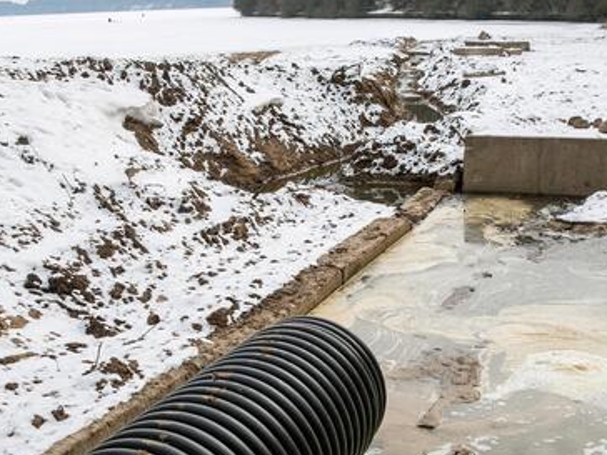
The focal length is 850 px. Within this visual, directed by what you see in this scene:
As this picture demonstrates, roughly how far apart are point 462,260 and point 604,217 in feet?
8.05

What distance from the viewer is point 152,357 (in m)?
6.26

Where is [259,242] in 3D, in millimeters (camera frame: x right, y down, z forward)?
(-481, 167, 9437)

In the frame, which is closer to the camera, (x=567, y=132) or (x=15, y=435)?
(x=15, y=435)

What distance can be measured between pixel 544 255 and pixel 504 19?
168 ft

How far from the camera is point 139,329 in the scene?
690 centimetres

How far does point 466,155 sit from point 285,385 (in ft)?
28.2

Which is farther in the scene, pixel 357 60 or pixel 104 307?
pixel 357 60

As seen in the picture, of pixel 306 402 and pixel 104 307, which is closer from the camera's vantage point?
pixel 306 402

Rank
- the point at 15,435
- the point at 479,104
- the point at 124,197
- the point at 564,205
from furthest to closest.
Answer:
the point at 479,104 → the point at 564,205 → the point at 124,197 → the point at 15,435

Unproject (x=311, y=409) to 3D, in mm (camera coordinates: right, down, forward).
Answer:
(36, 835, 3914)

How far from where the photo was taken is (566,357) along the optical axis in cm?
646

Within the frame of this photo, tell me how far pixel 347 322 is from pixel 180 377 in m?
1.87

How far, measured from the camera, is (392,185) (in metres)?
13.0

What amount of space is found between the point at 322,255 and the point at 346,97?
361 inches

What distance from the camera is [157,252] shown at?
27.7 ft

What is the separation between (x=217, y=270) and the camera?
837 cm

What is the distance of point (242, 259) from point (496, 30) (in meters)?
38.6

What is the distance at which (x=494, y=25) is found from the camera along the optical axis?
4982cm

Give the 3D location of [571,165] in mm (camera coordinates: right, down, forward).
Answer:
(3675, -846, 11612)

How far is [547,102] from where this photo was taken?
1673cm

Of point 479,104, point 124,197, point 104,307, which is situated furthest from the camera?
point 479,104

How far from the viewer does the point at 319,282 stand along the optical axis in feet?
26.3
